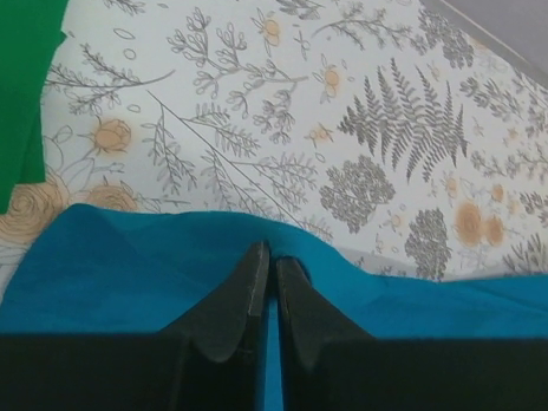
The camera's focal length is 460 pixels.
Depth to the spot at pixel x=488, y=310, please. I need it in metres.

0.409m, roughly.

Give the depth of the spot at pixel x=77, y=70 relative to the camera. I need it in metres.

Close to 0.239m.

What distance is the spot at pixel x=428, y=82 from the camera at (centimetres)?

Looks like 39.9cm.

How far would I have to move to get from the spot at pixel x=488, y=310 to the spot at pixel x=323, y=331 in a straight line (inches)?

About 15.1in apart.

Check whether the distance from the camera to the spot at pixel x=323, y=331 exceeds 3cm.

Yes.

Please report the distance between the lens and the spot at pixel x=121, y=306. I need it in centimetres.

Close to 24.8cm.

